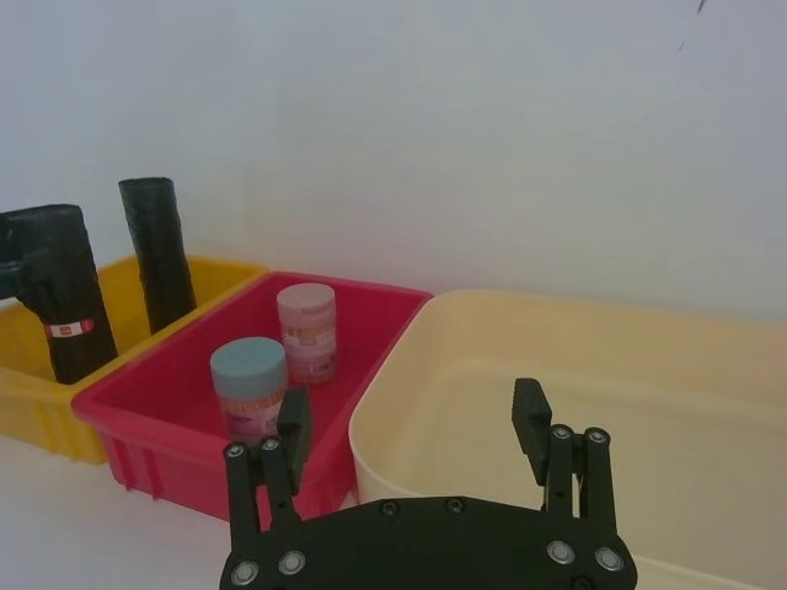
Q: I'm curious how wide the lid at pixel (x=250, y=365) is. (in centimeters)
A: 4.6 centimeters
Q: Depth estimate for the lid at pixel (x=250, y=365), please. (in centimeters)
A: 31.1 centimeters
